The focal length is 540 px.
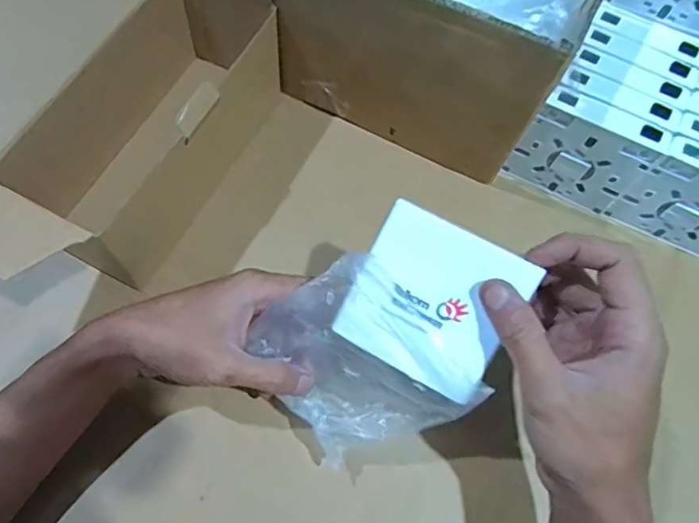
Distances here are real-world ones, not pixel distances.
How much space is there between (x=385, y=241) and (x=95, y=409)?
0.676 ft

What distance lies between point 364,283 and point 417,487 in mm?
151

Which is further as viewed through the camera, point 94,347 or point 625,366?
point 94,347

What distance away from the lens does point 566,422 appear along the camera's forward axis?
0.855ft

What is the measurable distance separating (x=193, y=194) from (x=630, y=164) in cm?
32.0

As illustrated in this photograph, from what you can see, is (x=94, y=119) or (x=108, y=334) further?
(x=94, y=119)

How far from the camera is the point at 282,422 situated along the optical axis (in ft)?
1.198

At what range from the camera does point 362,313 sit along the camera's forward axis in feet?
1.017

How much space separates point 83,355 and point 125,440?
87 mm

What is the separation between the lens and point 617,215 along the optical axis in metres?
0.453

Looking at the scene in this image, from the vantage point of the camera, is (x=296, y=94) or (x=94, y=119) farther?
(x=296, y=94)

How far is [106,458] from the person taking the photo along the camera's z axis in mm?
350

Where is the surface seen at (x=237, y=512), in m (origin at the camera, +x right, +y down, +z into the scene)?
(-0.074, 0.164, 0.345)

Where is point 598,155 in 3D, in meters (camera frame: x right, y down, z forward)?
(0.176, -0.076, 0.411)

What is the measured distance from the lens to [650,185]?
0.413 m

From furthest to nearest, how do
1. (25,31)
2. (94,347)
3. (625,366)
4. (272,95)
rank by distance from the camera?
(272,95) → (25,31) → (94,347) → (625,366)

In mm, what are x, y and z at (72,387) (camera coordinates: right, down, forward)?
(-165, 74, 303)

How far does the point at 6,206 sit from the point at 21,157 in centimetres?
6.8

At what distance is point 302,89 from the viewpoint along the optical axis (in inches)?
18.24

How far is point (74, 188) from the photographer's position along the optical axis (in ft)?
1.332

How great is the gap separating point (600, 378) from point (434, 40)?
0.223m

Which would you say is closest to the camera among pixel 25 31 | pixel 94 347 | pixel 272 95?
pixel 94 347

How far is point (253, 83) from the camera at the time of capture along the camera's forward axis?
1.471ft
